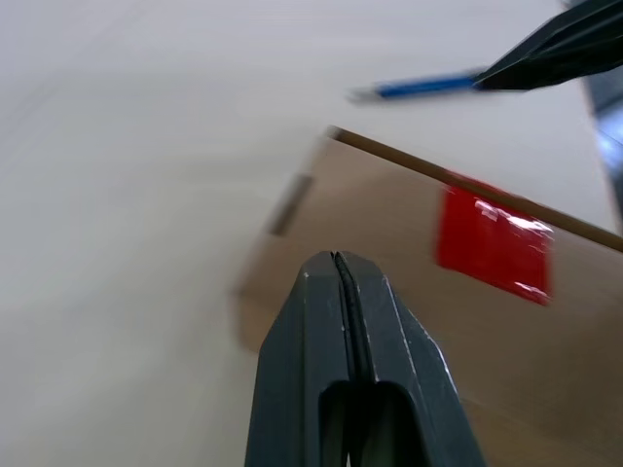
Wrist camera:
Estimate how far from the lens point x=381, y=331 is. 6.2 centimeters from the camera.
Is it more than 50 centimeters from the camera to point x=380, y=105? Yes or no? No.
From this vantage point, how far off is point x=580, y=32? Depth: 15.4 centimeters.
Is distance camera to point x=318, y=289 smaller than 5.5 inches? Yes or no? Yes.
